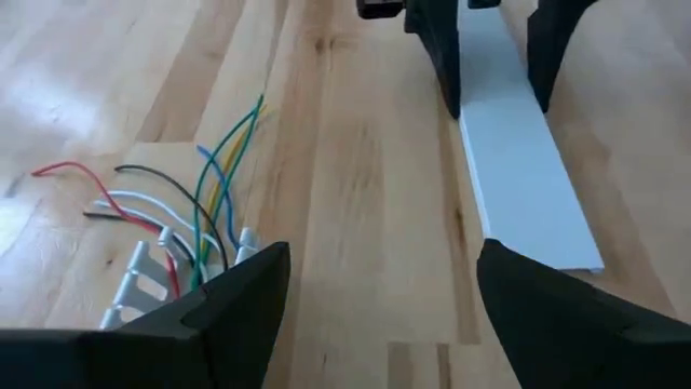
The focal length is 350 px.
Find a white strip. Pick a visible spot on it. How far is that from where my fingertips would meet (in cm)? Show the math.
Where the fingertips would meet: at (380, 258), depth ≈ 11.0 cm
White strip: at (531, 212), depth ≈ 18.3 cm
Forward = object depth − fingertip depth = 18.3 − 11.0 = 7.3 cm
Right of the fingertips ≈ 8.6 cm
Down from the fingertips ≈ -1.1 cm
Straight-line distance = √(forward² + right² + down²) = √(7.3² + 8.6² + (-1.1)²) = 11.3 cm
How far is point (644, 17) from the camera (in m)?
0.280
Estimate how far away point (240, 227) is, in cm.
20.0
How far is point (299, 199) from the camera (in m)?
0.208
